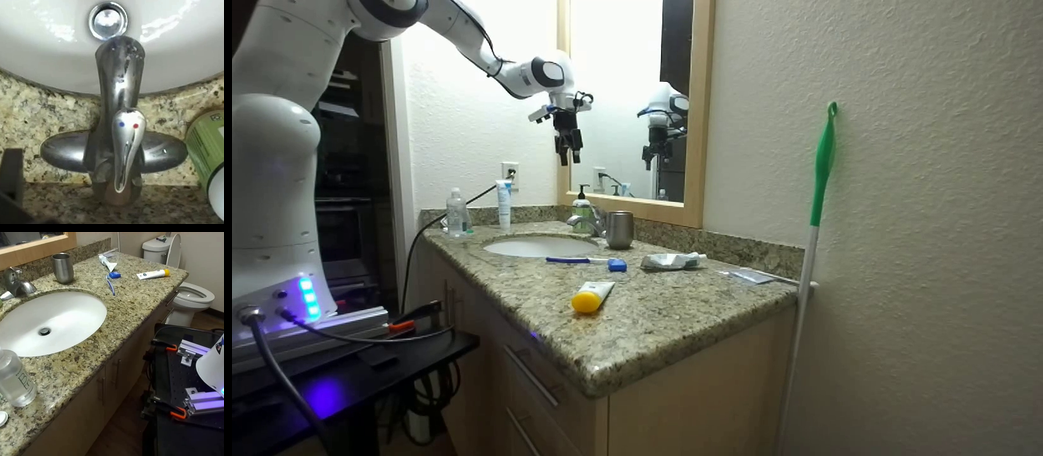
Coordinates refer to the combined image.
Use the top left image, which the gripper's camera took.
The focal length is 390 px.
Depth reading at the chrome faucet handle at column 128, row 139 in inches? 12.7 inches from the camera.
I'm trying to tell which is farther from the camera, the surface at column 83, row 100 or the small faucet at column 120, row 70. It's the surface at column 83, row 100.
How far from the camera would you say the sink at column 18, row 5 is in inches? Roughly 15.7 inches from the viewpoint.
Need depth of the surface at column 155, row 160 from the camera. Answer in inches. Somewhere near 17.1 inches.
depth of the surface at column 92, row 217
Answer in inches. That's 15.8 inches.
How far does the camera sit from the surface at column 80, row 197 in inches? 17.0 inches, roughly.
